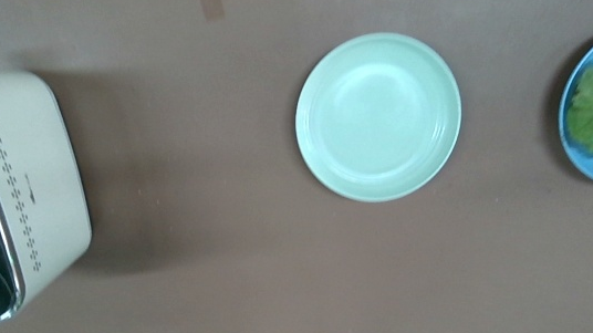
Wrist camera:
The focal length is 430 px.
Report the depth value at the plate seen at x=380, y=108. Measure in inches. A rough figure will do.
Somewhere near 21 in.
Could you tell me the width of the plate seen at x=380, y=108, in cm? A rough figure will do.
The plate seen at x=380, y=108: about 20 cm.
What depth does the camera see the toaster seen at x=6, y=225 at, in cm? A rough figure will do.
Roughly 40 cm.
